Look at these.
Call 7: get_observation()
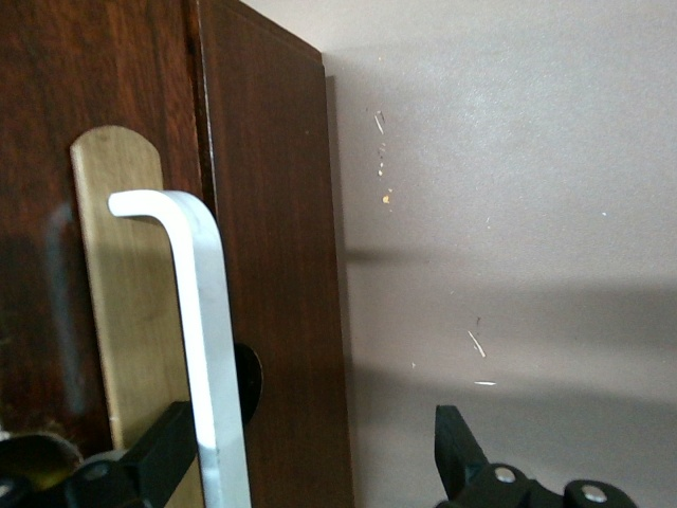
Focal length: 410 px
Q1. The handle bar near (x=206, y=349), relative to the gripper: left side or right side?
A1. Left.

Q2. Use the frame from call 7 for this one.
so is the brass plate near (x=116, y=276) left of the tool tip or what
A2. Yep.

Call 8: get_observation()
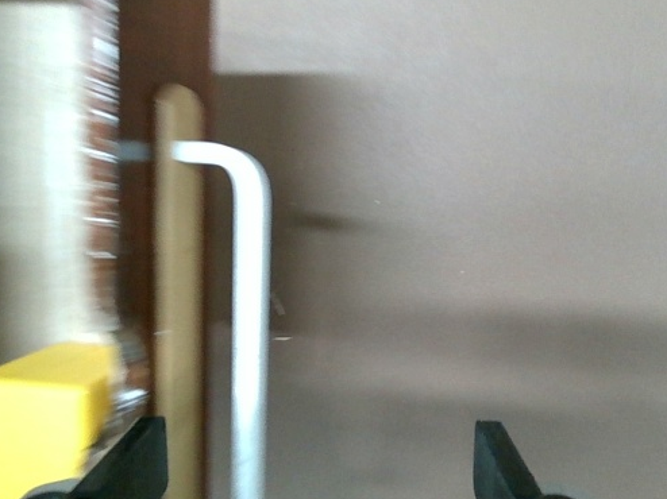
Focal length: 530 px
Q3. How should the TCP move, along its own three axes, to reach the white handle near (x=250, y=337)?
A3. 2.9 cm to the left, then 2.1 cm up, then 3.3 cm forward.

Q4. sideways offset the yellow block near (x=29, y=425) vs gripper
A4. 11.0 cm to the left.

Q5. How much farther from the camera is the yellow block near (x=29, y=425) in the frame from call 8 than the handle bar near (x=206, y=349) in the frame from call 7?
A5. 7.4 cm.

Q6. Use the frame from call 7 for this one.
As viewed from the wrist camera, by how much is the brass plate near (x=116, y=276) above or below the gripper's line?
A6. 6.0 cm up.

